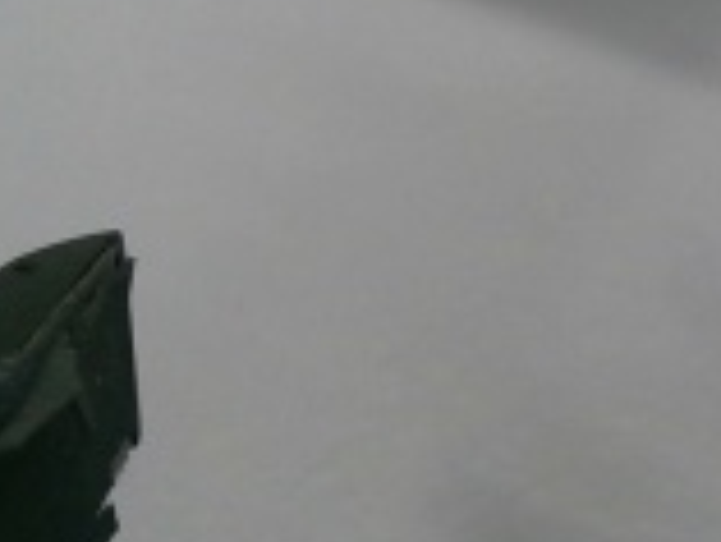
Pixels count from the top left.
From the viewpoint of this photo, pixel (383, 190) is 18.5 cm away.
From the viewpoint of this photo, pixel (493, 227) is 17.9 cm away.
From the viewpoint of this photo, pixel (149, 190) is 19.0 cm away.
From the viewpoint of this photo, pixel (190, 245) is 18.2 cm away.
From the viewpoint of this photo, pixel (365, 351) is 16.9 cm away.
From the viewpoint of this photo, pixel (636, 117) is 18.9 cm away.
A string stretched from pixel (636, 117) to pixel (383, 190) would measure 5.1 cm.
